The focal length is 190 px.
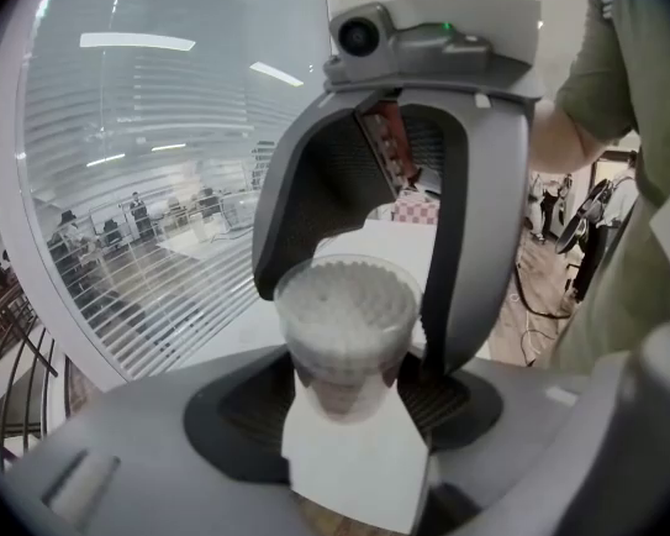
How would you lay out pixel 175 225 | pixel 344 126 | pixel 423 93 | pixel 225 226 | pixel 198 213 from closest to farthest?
pixel 423 93, pixel 344 126, pixel 175 225, pixel 198 213, pixel 225 226

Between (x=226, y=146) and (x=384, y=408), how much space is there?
0.643 meters

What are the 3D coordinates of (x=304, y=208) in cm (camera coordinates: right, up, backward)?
(-1.8, 3.4, -10.3)

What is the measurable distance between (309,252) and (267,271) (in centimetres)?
2.9

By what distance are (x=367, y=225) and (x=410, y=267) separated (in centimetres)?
52.2

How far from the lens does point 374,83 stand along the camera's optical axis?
0.071 meters

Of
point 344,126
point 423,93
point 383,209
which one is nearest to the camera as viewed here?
point 423,93

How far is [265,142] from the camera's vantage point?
475 mm

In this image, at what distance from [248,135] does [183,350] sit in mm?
579

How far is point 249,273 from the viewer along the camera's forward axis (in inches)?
20.56

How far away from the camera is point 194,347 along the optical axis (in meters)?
0.374

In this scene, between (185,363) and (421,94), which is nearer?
(421,94)

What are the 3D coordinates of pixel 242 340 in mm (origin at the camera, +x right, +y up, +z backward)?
(-215, -170, -398)

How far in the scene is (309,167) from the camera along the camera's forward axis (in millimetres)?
99

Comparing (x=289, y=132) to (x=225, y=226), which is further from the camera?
(x=225, y=226)

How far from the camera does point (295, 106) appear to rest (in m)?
0.528

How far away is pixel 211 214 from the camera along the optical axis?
0.394 meters

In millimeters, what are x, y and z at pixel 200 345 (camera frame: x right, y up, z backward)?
(-325, -191, -382)

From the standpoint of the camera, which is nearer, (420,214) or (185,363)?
(185,363)

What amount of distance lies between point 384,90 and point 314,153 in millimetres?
54

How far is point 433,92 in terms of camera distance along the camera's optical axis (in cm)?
6.0

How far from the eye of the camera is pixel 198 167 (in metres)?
0.332
